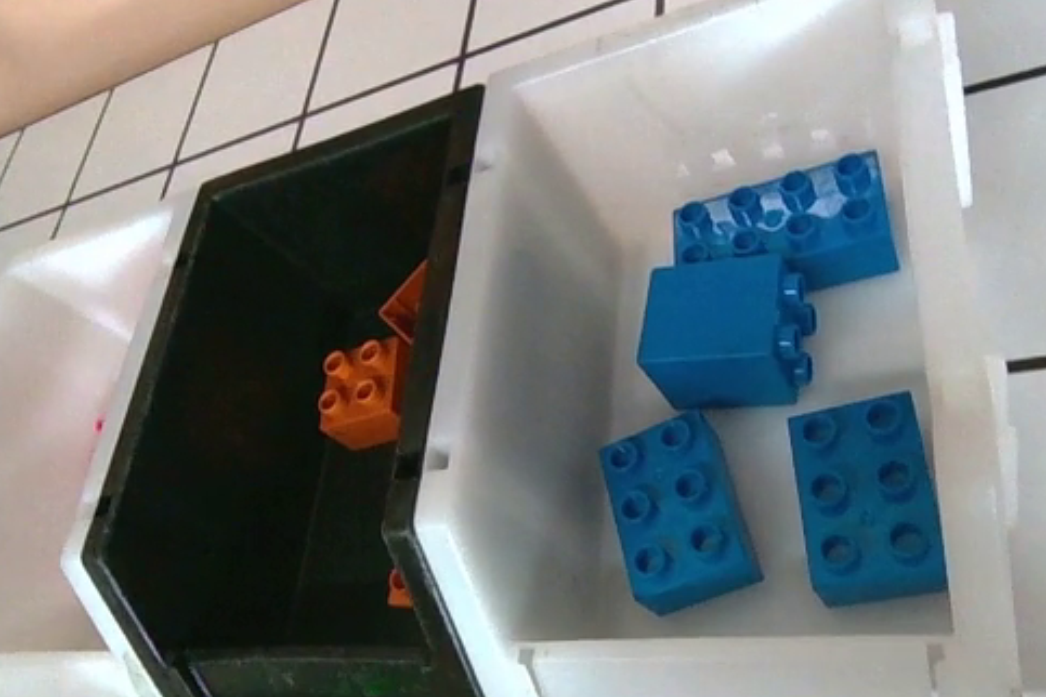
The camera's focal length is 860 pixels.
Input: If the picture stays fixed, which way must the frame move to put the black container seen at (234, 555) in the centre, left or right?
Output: left
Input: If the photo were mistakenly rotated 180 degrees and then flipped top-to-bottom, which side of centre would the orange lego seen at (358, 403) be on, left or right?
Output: right
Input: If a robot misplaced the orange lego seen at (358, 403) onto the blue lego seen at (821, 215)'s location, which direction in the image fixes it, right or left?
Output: left
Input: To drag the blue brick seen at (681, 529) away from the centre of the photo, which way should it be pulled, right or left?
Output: right
